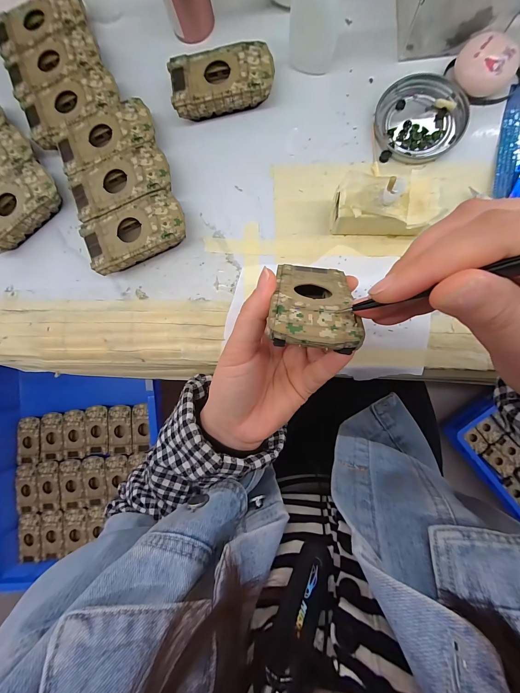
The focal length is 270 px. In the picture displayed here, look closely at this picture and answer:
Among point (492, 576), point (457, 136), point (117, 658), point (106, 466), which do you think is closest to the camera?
point (117, 658)

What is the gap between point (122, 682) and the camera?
4.76 inches

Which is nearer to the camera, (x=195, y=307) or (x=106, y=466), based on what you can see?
(x=195, y=307)

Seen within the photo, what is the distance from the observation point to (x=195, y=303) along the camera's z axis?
26.6 centimetres

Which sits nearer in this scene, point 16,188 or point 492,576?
point 492,576

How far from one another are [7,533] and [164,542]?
65.5cm

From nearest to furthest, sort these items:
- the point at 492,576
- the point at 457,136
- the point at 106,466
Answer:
the point at 492,576 → the point at 457,136 → the point at 106,466

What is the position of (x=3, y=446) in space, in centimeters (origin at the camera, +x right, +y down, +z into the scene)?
(-54.0, 21.1, 56.7)

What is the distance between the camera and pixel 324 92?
0.871 ft

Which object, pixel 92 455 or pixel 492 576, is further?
pixel 92 455

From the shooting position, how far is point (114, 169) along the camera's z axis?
260 millimetres

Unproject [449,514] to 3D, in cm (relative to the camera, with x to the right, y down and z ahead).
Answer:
(14.3, 12.7, 20.3)

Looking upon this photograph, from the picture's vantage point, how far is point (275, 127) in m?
0.270

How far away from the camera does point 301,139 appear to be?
0.871 feet

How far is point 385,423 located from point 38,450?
688mm

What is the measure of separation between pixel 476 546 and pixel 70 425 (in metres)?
0.670

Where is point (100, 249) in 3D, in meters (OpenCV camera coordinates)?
(-0.152, -0.092, 0.255)

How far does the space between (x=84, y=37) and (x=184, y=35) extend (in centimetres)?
10.1

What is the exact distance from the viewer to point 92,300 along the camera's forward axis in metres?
0.278

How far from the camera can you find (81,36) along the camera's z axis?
273mm

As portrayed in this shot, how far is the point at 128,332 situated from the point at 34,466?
53.8 centimetres

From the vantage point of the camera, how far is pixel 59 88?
10.72 inches

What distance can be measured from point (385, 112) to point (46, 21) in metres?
0.357
